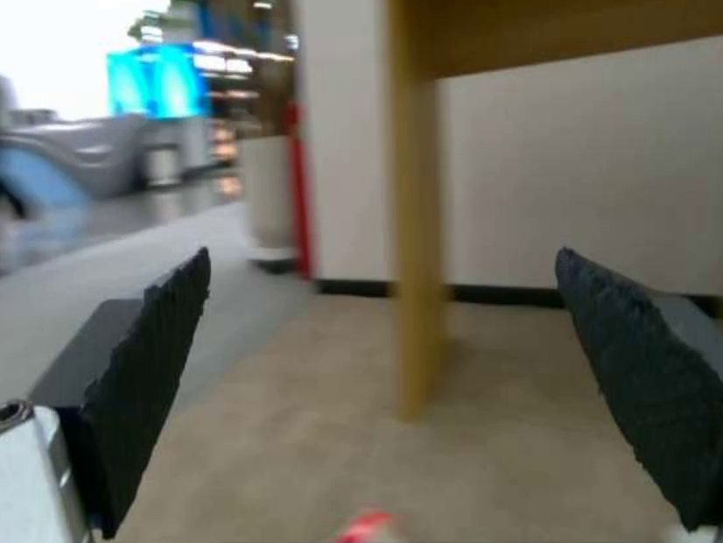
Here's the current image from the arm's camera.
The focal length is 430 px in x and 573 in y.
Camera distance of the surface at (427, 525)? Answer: The surface at (427, 525) has a depth from the camera of 0.639 m.
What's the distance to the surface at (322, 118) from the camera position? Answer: The scene depth at the surface at (322, 118) is 1.474 m.
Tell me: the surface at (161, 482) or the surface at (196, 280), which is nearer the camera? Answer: In the comparison between the surface at (161, 482) and the surface at (196, 280), the closer to the camera is the surface at (196, 280).
